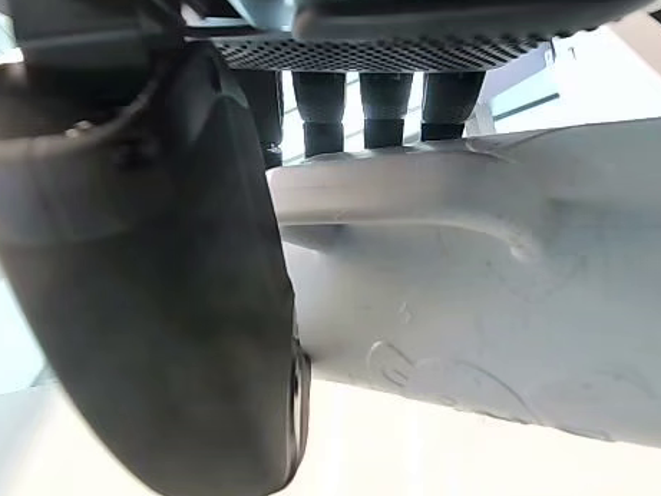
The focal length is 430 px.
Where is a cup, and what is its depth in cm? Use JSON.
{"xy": [534, 273], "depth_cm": 8.4}
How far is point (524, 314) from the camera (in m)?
0.085
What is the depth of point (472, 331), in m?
0.089
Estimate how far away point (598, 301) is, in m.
0.080
